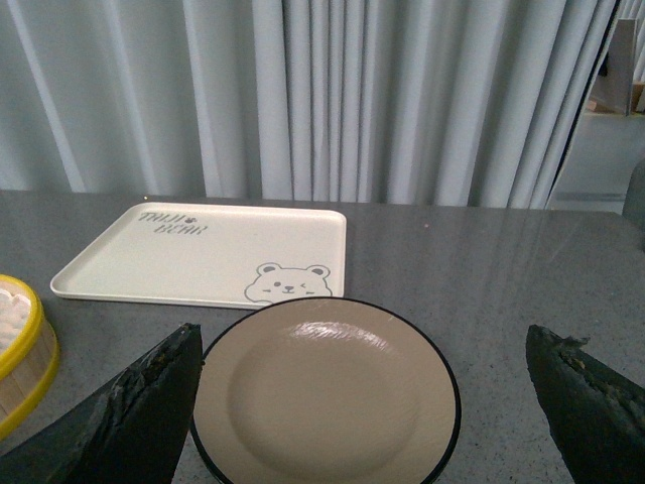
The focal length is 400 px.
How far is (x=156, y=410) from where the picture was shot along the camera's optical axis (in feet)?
0.255

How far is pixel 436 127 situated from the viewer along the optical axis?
70.7cm

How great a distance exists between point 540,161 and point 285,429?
2.080 ft

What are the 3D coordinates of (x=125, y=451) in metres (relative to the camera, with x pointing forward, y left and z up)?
(0.069, 0.034, -0.035)

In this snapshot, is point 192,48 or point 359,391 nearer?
point 359,391

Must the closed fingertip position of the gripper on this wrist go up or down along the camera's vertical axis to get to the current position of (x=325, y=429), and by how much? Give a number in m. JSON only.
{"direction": "down", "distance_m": 0.130}

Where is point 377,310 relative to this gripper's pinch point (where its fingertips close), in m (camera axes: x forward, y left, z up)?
(0.320, -0.049, -0.044)

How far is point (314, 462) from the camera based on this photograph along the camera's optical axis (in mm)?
309

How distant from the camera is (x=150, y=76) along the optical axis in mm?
654

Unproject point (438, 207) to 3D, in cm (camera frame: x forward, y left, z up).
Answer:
(76.3, -22.1, 7.6)

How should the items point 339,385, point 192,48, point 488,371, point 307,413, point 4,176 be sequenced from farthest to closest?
point 4,176 > point 192,48 > point 488,371 > point 339,385 > point 307,413

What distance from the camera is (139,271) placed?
0.543 meters

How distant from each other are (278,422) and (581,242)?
0.571 metres

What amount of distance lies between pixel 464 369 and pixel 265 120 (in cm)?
49.9

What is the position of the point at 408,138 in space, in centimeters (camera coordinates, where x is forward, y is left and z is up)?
(69.3, -14.8, 18.7)

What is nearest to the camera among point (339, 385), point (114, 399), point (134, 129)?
point (114, 399)

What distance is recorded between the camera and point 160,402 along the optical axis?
7.9cm

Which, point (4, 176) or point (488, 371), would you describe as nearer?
point (488, 371)

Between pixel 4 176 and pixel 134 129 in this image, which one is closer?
pixel 134 129

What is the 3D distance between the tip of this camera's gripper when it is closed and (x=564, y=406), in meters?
0.048

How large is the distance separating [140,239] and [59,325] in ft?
0.660

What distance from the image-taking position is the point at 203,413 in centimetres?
31.6

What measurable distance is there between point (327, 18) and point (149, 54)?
29.1 cm

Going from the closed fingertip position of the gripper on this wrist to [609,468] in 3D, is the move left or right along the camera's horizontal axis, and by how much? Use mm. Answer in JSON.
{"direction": "right", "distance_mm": 46}

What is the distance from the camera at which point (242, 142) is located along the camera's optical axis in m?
0.726

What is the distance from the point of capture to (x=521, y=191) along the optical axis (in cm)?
74.0

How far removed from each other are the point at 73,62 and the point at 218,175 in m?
0.298
